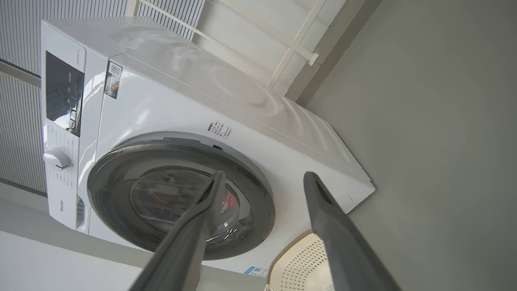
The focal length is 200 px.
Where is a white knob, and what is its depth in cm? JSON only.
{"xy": [57, 159], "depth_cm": 44.5}
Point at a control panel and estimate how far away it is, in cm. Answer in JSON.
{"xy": [64, 93], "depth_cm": 38.1}
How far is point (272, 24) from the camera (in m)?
1.085
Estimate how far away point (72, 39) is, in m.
0.332
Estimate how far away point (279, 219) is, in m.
0.590
